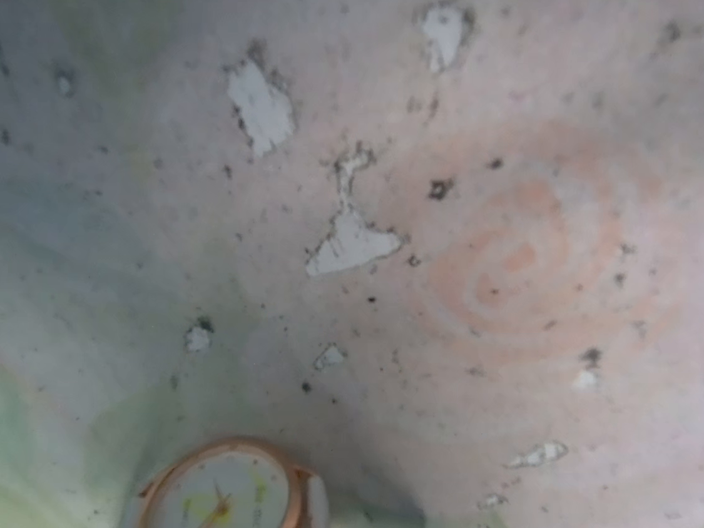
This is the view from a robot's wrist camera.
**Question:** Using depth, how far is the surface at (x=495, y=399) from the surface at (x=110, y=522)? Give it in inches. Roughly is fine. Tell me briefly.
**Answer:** The distance is about 4 in.

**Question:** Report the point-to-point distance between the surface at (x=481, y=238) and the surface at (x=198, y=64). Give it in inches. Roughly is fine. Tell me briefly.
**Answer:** Roughly 2 in in a straight line.

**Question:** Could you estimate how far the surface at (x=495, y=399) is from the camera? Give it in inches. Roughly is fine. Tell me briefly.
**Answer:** About 3 in from the camera.

